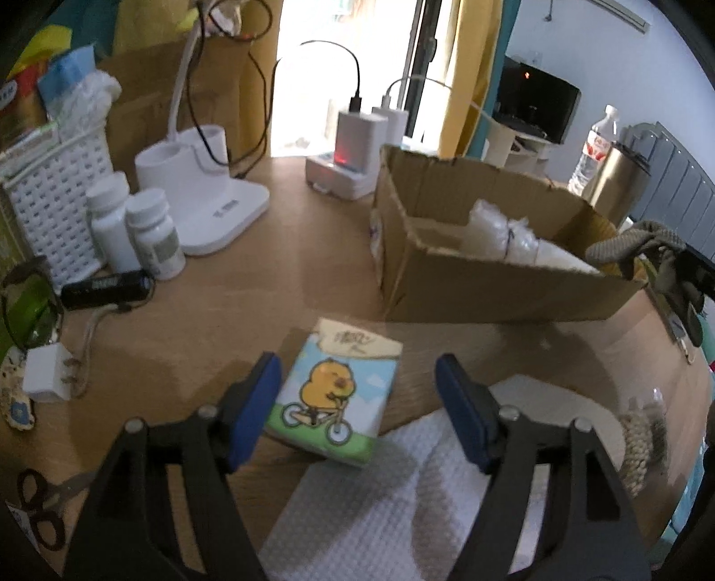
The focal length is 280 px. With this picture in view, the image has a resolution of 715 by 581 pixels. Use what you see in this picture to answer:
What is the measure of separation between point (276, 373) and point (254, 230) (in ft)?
0.479

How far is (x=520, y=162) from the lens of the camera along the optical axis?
1.208 metres

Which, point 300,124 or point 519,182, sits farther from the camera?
point 300,124

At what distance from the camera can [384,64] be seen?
3.096ft

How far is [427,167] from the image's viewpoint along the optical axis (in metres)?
0.205

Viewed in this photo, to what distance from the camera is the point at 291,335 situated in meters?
0.155

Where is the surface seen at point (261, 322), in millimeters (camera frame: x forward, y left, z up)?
(157, 56, -21)

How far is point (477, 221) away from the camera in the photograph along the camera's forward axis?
0.183 metres

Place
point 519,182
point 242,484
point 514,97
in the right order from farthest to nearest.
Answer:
point 514,97 → point 519,182 → point 242,484

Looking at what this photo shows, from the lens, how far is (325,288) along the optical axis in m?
0.182

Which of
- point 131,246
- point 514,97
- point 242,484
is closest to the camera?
point 242,484

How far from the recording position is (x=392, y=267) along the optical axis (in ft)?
0.495

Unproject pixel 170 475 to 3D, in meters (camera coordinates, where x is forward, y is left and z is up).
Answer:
(0.087, 0.091, -0.092)

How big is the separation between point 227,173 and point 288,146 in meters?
1.727

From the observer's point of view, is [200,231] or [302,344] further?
[200,231]

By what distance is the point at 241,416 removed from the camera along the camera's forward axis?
0.240ft

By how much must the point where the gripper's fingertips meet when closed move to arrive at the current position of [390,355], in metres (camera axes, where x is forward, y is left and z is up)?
(-0.004, -0.017, 0.003)

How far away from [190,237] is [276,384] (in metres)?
0.142

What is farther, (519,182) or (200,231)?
(519,182)

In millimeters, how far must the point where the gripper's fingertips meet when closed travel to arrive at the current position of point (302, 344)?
37

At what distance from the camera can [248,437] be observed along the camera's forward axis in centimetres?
7.4

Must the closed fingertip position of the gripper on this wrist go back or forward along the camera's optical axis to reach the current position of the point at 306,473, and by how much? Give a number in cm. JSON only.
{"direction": "back", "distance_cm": 2.7}

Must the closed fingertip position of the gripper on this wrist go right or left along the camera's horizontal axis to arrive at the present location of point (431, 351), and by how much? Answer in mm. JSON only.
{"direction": "right", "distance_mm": 46}

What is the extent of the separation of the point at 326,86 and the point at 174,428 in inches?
65.85

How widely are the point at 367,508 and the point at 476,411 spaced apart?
68mm

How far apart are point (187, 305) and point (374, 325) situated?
12.3cm

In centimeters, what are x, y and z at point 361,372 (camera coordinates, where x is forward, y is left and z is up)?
(11.9, -0.3, -3.7)
